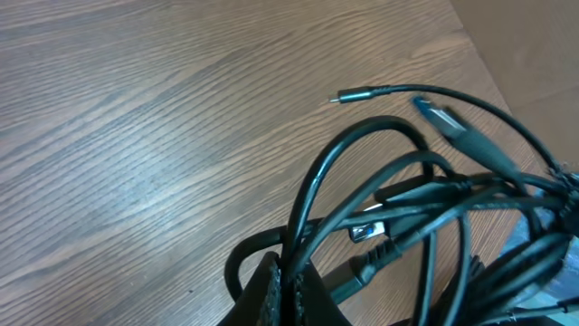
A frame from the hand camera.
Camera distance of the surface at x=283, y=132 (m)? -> ~0.407 m.
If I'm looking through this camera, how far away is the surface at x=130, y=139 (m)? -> ~0.316 m.
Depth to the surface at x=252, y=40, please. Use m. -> ~0.418 m.
